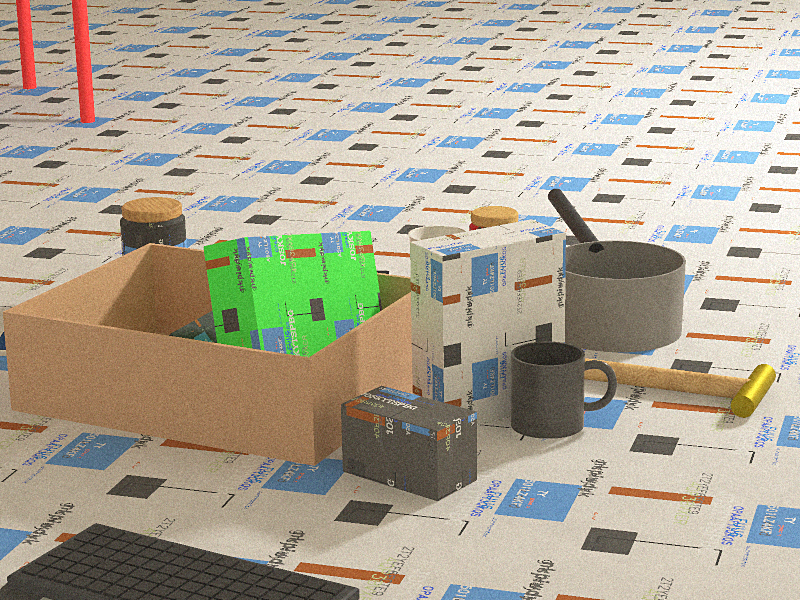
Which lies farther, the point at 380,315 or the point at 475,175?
the point at 475,175

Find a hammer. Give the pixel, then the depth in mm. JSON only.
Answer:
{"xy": [695, 383], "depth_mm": 2144}

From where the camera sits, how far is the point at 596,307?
2.29m

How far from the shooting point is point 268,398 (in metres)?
1.98

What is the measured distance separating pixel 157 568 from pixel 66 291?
22.94 inches

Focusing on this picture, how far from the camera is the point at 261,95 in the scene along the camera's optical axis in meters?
3.81

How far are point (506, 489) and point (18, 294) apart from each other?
93.6cm

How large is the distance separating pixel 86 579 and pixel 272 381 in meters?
0.36

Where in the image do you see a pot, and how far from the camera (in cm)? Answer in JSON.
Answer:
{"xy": [619, 302], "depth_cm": 227.7}

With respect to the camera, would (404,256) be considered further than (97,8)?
No

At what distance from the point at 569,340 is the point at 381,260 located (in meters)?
0.45

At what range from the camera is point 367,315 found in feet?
7.12

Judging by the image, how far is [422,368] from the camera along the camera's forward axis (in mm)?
2075

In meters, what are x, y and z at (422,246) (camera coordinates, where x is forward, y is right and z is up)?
(2.032, 0.025, 0.058)

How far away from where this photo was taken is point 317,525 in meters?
1.84

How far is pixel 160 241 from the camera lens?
8.146 ft

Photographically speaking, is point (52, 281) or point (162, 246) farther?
point (52, 281)

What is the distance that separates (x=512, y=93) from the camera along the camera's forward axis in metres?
3.78

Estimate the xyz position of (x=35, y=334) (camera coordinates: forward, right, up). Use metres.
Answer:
(2.100, -0.412, -0.039)
